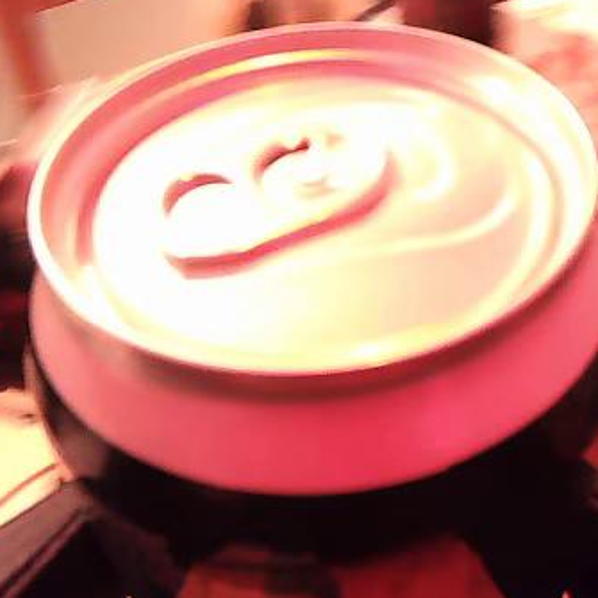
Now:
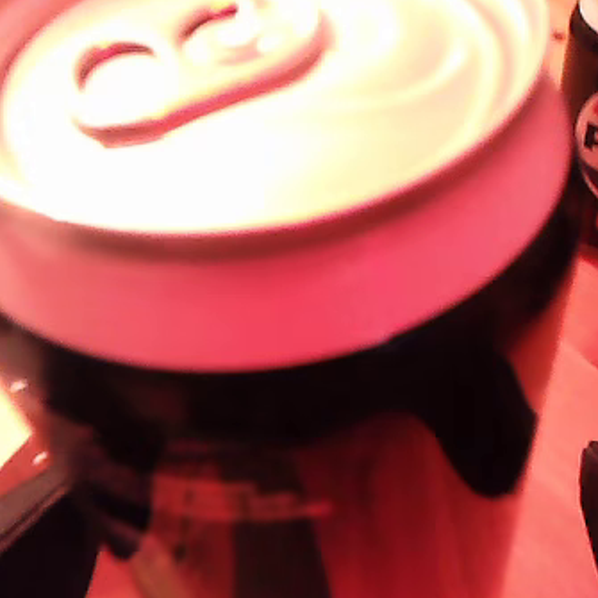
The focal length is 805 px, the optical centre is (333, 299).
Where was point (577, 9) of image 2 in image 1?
hidden
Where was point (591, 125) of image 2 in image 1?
hidden
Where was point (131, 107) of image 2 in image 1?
moved
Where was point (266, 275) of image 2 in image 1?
moved
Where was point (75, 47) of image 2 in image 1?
moved
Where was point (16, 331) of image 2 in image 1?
on the gripper
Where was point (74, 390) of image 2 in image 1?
on the gripper
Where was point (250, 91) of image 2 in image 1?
moved
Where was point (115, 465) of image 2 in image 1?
on the gripper
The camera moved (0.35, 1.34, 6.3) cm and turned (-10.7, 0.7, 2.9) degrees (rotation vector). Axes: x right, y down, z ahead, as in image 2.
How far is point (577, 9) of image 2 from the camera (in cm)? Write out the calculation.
Match in image 1: hidden, so can't triangulate
Depth by eye ≈ 30.1 cm
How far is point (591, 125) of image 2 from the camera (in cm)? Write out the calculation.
Match in image 1: hidden, so can't triangulate
Depth by eye ≈ 30.9 cm
